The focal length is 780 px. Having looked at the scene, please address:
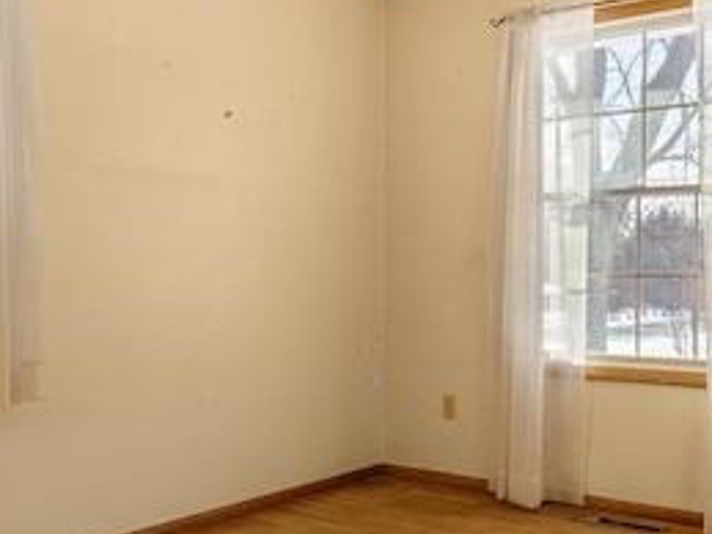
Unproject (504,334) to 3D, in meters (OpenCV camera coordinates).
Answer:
(0.70, 0.31, 3.53)

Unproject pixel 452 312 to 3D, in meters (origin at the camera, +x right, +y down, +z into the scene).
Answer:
(0.51, 0.23, 3.93)

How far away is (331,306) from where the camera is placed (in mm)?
4016

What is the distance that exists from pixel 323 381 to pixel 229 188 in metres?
1.03

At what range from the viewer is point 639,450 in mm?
3190

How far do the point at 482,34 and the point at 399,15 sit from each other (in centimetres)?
57

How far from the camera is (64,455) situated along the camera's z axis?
3.09 m

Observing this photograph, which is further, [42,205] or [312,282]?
[312,282]

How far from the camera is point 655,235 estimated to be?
10.5 feet

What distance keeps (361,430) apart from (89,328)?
1.51m

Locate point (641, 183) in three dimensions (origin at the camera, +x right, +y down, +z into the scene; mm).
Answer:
(1263, -374, 3253)

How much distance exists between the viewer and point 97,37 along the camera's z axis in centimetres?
322

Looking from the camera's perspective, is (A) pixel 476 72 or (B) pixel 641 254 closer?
(B) pixel 641 254

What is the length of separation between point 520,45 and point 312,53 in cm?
103

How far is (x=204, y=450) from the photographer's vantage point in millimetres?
3503

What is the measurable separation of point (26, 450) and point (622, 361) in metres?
2.30

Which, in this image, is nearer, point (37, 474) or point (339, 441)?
point (37, 474)

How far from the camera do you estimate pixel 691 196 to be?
3094 millimetres

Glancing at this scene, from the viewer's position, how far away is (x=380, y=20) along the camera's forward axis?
169 inches

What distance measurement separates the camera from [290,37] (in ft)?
12.7

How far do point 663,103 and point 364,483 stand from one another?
2.39m
